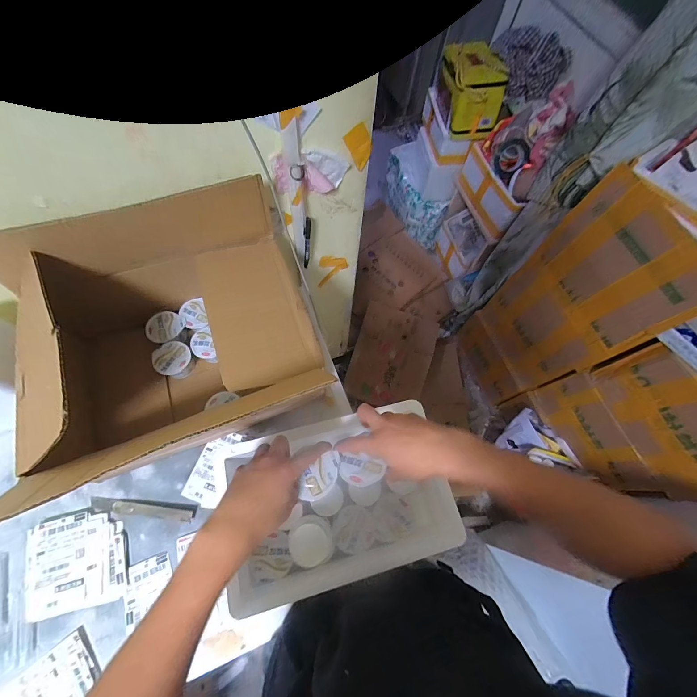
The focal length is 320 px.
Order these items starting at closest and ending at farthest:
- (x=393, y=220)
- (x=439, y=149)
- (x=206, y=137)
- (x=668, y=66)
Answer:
(x=206, y=137) < (x=668, y=66) < (x=439, y=149) < (x=393, y=220)

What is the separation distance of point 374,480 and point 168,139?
0.564m

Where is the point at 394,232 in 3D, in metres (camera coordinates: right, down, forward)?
(0.246, -0.622, 1.734)

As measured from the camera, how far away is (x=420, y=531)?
20.02 inches

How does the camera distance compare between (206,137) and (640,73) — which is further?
(640,73)

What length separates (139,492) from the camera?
57.2 centimetres

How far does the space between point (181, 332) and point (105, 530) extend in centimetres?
36.8

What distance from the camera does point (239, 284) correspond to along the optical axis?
0.571 metres

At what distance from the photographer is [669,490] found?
2.852 ft

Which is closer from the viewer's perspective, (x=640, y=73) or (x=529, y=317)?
(x=640, y=73)

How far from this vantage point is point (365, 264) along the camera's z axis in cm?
157.0

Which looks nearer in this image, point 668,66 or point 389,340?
point 668,66

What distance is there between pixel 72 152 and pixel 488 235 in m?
1.260

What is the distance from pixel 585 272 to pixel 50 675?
1317 mm

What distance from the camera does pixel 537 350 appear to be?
114.6 cm

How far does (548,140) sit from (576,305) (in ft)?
1.988

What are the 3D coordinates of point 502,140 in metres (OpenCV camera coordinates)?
(0.550, -0.743, 1.154)

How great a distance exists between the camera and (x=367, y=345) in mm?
1430

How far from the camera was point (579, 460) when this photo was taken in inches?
43.50

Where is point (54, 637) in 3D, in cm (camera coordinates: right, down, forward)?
(-44.5, 43.8, 49.0)

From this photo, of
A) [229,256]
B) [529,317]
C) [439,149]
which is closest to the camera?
[229,256]

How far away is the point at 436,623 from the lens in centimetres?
34.7

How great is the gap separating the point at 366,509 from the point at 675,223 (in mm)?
871
